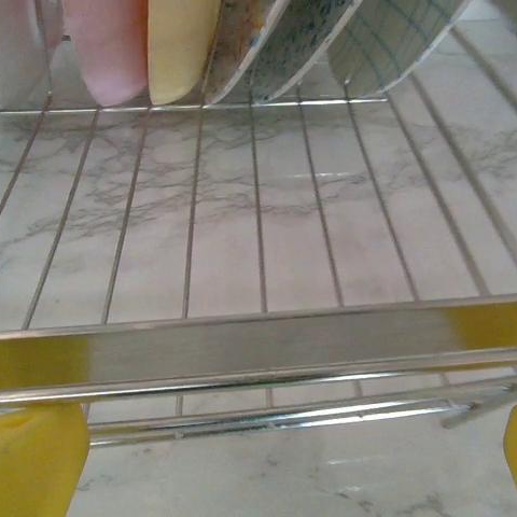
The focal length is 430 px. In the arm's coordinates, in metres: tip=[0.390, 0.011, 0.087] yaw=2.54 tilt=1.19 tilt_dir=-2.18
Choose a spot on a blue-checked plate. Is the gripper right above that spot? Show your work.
Blue-checked plate: pixel (391, 35)
Going straight down, the gripper lands at: (296, 425)
Gap right in the picture ≈ 0.051 m
Gap up in the picture ≈ 0.216 m
Picture right, in the arm's axes = (cos(yaw), sin(yaw)) = (cos(2.54), sin(2.54)) = (-0.824, 0.566)
Picture up, in the arm's axes = (-sin(yaw), cos(yaw)) = (-0.566, -0.824)
Move = gap right × picture right + gap up × picture up = 0.051 × (-0.824, 0.566) + 0.216 × (-0.566, -0.824) = (-0.164, -0.149) m
Goal = tip + move = (0.390, 0.011) + (-0.164, -0.149) = (0.226, -0.138) m
Length of the move = √((-0.164)² + (-0.149)²) = 0.222 m
Lined up (within 0.02 m)? 0.222 ≥ 0.02, so no
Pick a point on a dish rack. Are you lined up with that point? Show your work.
Dish rack: pixel (470, 349)
Going straight down, the gripper lands at: (296, 425)
Gap right in the picture ≈ 0.032 m
Gap up in the picture ≈ 0.006 m
Picture right, in the arm's axes = (cos(yaw), sin(yaw)) = (cos(2.54), sin(2.54)) = (-0.824, 0.566)
Picture up, in the arm's axes = (-sin(yaw), cos(yaw)) = (-0.566, -0.824)
Move = gap right × picture right + gap up × picture up = 0.032 × (-0.824, 0.566) + 0.006 × (-0.566, -0.824) = (-0.030, 0.013) m
Goal = tip + move = (0.390, 0.011) + (-0.030, 0.013) = (0.360, 0.024) m
Length of the move = √((-0.030)² + 0.013²) = 0.033 m
Lined up (within 0.02 m)? 0.033 ≥ 0.02, so no
